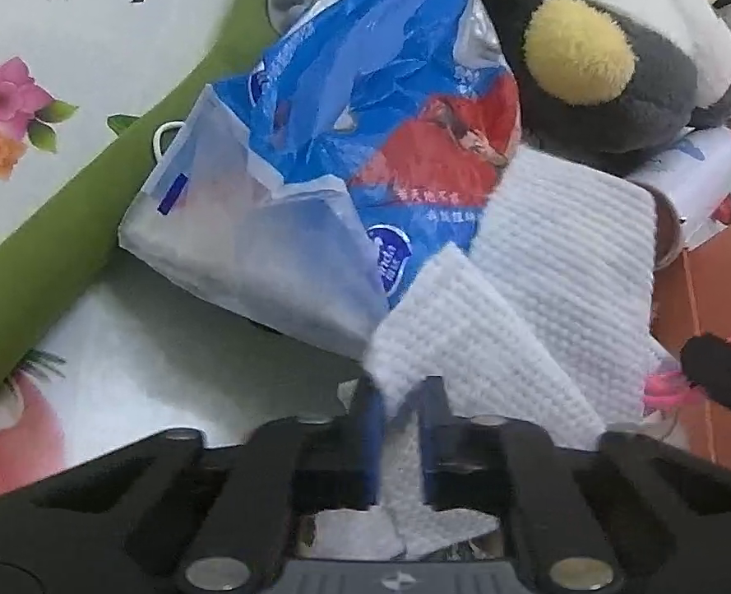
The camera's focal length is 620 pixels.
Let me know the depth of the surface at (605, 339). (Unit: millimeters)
196 millimetres
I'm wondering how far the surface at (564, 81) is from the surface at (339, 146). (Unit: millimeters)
156 millimetres
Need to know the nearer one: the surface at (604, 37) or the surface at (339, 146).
The surface at (339, 146)
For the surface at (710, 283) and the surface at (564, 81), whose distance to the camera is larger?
The surface at (710, 283)
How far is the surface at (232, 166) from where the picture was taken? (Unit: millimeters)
165 millimetres
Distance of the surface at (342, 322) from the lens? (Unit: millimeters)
175 millimetres
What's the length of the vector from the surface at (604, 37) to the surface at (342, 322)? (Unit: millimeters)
196 millimetres
